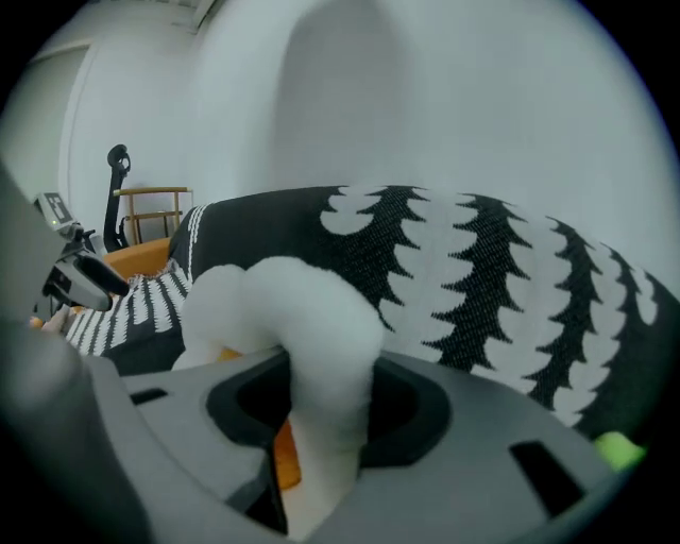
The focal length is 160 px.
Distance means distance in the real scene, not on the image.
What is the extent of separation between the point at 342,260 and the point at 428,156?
0.129 metres

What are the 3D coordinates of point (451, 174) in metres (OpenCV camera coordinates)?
(0.107, -0.087, 0.111)

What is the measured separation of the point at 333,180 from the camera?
180mm

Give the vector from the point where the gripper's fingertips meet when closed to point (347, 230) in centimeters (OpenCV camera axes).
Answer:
(1.9, -8.6, 1.4)

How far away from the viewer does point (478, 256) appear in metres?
0.073

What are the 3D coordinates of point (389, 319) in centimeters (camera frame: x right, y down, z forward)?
(4.1, 3.3, 10.7)

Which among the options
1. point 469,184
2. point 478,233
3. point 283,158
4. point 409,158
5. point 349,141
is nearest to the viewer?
point 478,233

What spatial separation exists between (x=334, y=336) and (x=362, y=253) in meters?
0.065

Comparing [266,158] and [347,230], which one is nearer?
[347,230]

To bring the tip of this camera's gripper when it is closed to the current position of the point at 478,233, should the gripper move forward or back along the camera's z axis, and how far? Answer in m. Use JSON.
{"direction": "back", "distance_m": 0.033}

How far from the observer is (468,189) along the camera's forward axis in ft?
0.347

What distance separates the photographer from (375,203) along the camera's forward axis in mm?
125

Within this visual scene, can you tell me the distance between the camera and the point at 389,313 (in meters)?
0.107

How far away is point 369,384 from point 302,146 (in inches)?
10.90

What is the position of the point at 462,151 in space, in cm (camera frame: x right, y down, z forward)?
(11.6, -10.7, 9.8)

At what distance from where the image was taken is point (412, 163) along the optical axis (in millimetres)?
127

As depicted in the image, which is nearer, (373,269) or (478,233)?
(478,233)

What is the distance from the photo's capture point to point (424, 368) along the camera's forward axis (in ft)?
0.197

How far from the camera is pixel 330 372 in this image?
73 millimetres

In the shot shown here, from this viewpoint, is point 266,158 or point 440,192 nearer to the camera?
point 440,192

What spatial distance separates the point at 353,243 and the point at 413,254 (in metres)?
0.045

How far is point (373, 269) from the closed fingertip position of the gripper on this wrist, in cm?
6.7

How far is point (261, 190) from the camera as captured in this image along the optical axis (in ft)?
0.847

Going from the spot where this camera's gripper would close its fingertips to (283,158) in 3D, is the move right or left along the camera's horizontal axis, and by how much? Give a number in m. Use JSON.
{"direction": "left", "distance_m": 0.070}

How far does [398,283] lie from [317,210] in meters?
0.088

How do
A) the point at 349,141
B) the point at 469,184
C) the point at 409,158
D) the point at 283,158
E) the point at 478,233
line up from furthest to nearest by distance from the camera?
the point at 283,158 > the point at 349,141 > the point at 409,158 > the point at 469,184 > the point at 478,233
